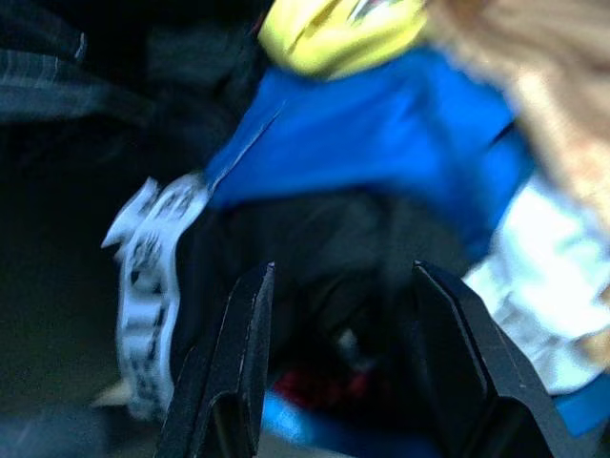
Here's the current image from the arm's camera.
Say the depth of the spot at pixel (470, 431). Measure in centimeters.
~8 centimetres
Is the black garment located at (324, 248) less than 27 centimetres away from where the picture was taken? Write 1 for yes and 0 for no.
1
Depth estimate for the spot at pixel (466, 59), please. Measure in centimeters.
~17 centimetres
